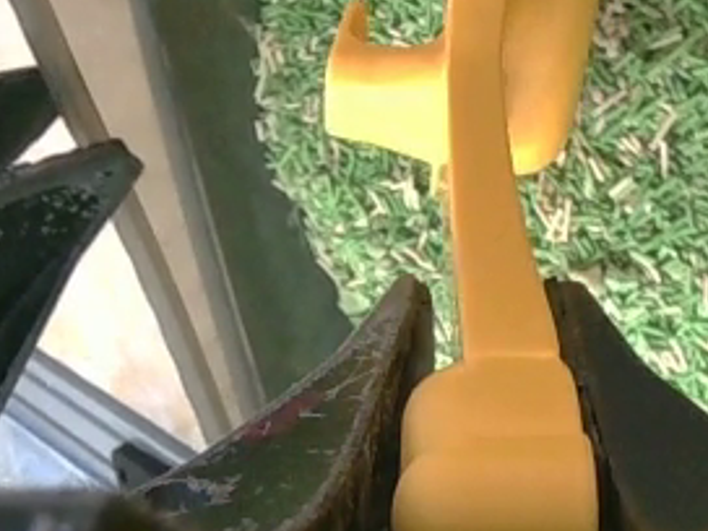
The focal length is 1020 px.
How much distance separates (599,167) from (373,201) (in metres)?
0.081

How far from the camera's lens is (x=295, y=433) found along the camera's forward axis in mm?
92

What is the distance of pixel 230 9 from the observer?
0.309m

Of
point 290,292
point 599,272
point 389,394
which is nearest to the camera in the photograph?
point 389,394

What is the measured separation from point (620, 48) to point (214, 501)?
0.177m

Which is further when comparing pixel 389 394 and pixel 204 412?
pixel 204 412

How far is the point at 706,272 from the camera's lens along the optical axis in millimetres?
221

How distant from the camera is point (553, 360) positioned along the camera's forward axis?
0.102 m

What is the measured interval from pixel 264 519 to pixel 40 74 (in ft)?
0.736

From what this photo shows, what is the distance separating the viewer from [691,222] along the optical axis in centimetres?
21.9

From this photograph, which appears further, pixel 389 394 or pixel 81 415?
pixel 81 415

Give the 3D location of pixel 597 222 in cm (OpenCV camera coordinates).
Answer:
(5.7, -1.0, 23.4)

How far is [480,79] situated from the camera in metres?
0.139

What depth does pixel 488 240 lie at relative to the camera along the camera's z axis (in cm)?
11.7

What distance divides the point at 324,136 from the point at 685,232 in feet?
0.400

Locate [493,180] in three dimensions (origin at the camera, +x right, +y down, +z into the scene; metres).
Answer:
(0.017, -0.010, 0.125)

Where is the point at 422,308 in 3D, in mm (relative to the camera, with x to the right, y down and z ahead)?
(9, 6, 138)

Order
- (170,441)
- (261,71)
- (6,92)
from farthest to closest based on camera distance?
(170,441) > (261,71) > (6,92)

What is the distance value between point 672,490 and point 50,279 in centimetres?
20.8

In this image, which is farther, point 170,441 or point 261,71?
point 170,441

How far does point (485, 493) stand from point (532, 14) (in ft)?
0.349

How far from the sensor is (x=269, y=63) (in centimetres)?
31.5

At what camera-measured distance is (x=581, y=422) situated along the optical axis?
0.095m
